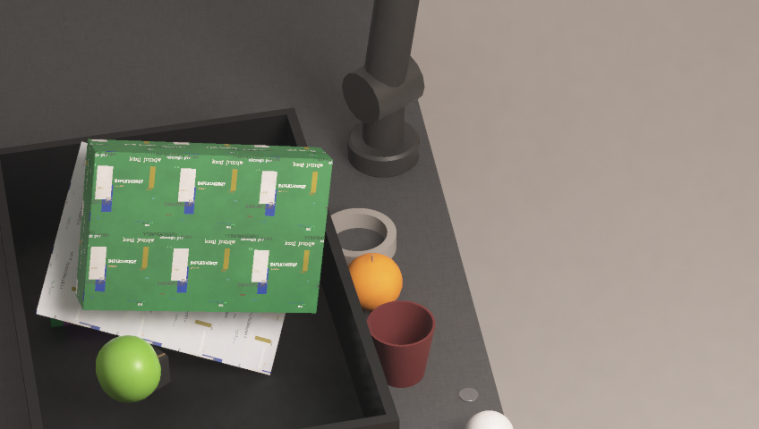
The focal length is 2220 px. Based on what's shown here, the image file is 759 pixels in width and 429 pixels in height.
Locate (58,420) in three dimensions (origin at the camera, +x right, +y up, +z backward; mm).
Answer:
(-381, -245, -2638)

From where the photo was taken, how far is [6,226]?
2735 millimetres

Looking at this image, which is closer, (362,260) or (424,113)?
(362,260)

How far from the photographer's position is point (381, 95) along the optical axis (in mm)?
2913

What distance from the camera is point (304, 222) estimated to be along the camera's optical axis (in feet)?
8.568

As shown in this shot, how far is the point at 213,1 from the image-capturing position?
10.930 feet

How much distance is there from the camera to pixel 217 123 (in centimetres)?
289.6

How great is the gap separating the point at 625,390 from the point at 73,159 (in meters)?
1.189

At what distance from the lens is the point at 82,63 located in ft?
10.530

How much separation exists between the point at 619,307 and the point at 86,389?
1.391 meters

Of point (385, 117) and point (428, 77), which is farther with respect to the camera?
point (428, 77)

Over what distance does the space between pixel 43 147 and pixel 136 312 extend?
1.081 ft

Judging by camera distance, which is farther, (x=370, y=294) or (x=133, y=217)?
(x=370, y=294)

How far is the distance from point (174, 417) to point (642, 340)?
1.324 m

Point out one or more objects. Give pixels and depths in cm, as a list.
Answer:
- box (202, 227): 257.8 cm
- coin (468, 394): 267.0 cm

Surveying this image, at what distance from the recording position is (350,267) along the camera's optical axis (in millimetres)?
2767

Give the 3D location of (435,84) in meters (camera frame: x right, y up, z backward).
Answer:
(0.109, 0.255, -4.347)

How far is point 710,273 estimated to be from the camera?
3.905m
